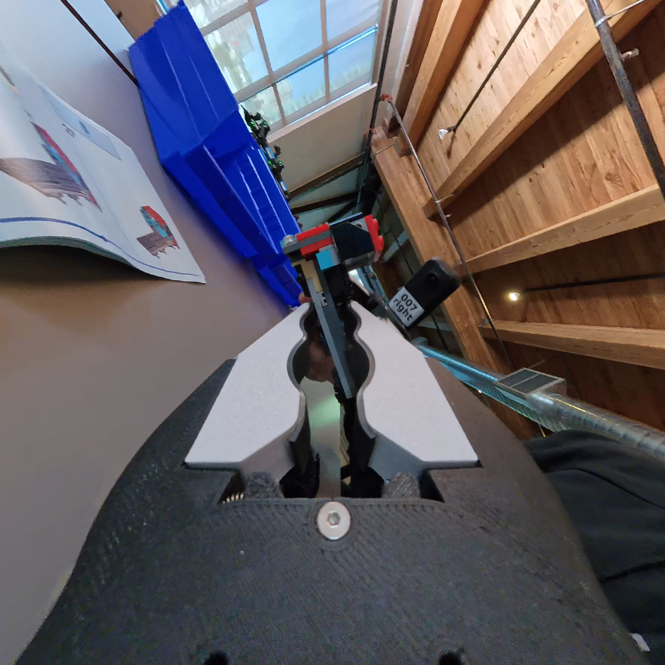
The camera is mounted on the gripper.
Operator: Could you estimate how far the partly built lego model at <333, 248> is from the camera? No need to be exact. Say it as you would aloud.
Robot: One hundred thirty millimetres.
Operator: what is distance between the partly built lego model at <333, 248> and the grey tabletop at <108, 360>
No need to be exact. Say it as you would aloud.
Robot: One hundred thirteen millimetres.
Operator: Checking: how far is the spot at pixel <259, 602> from the spot at pixel <638, 111>? No need to be exact. Say it as you would aloud.
Robot: Two thousand five hundred ninety-seven millimetres.
Operator: Report the depth value at the grey tabletop at <108, 360>. No need to be exact. Say it as you would aloud.
Robot: One hundred twenty-five millimetres.
Operator: Do you think the spot at pixel <186, 194> or the spot at pixel <70, 290> is closer to the camera?
Robot: The spot at pixel <70, 290>.
Operator: Estimate depth: the spot at pixel <522, 244>. No need to be exact. Say it as you would aloud.
Robot: Three thousand one hundred eighty millimetres.
Operator: Tell me the distance between the camera and the spot at pixel <68, 373>. No need to be exact. Say it as you would aloud.
Robot: One hundred five millimetres.
Operator: How far do you reckon the spot at pixel <522, 244> is from the spot at pixel <68, 373>? No need to be exact. Say it as you would aloud.
Robot: Three thousand nine hundred fifty-five millimetres.
